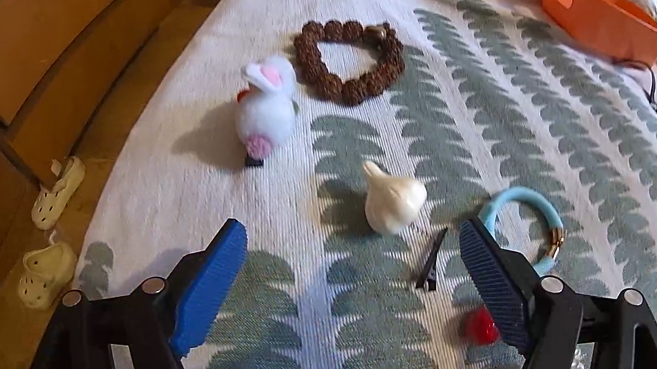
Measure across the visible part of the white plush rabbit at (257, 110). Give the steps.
Actual span ≈ 3.3 cm
Endpoints: (236, 110), (295, 112)
Span in pixels = √((295 − 236)² + (112 − 110)²) = 59 px
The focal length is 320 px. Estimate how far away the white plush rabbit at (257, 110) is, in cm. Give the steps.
Distance from the camera = focal length × actual span ÷ span in pixels = 320 × 3.3 ÷ 59 = 17.9 cm
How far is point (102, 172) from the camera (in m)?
0.67
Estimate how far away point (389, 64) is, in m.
0.24
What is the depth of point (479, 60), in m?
0.29
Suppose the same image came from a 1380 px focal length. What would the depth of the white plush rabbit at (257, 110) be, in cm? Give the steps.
Distance from the camera = focal length × actual span ÷ span in pixels = 1380 × 3.3 ÷ 59 = 77.2 cm
